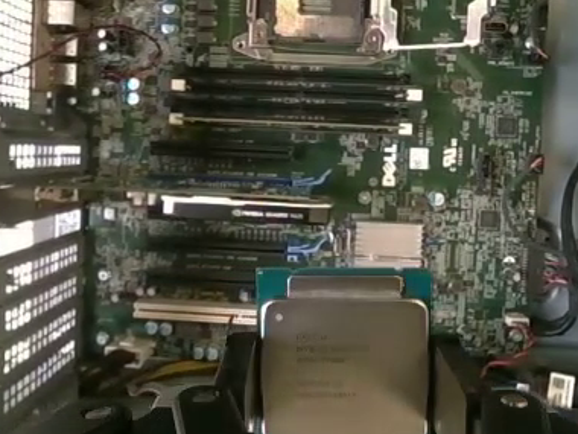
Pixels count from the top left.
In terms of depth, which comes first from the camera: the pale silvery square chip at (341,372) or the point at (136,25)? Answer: The pale silvery square chip at (341,372)
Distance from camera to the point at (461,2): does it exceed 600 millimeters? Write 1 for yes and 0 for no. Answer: 0
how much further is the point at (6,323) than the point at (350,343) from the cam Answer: 147 millimeters
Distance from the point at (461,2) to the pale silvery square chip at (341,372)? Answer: 284 millimeters
